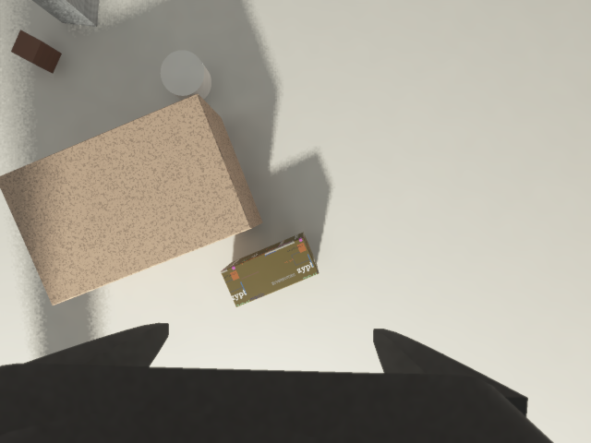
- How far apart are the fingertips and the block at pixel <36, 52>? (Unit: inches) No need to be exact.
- Roughly 14 in.
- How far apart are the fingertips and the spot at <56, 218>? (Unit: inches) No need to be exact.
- Roughly 9 in.
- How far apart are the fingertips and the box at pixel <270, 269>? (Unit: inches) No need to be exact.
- Roughly 6 in.
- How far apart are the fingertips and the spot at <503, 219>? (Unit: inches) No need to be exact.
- Roughly 11 in.
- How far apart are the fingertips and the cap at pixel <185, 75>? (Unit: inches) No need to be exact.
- Roughly 10 in.
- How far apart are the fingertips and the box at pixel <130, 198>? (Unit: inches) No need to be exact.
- Roughly 7 in.
